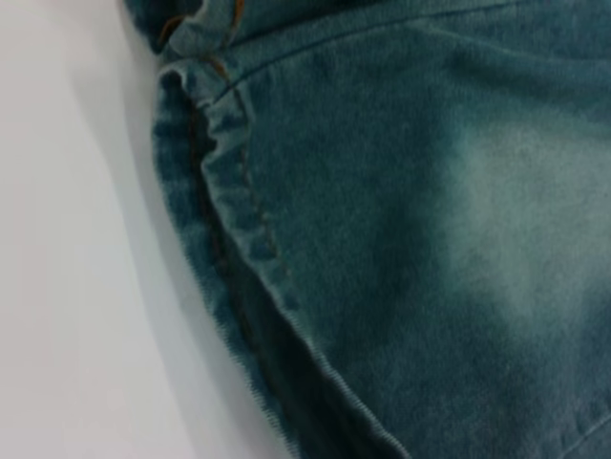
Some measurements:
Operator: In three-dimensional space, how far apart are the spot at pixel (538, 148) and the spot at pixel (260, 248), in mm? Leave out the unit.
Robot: 144
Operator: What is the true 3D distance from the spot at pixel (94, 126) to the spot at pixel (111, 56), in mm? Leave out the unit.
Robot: 23
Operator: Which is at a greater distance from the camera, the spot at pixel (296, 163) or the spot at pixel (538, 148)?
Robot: spot at pixel (538, 148)
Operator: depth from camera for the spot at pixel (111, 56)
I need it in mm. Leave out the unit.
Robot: 178
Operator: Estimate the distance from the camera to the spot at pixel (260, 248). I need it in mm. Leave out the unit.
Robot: 186
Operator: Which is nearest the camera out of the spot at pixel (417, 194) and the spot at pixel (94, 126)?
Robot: spot at pixel (94, 126)
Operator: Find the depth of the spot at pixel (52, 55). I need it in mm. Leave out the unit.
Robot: 169
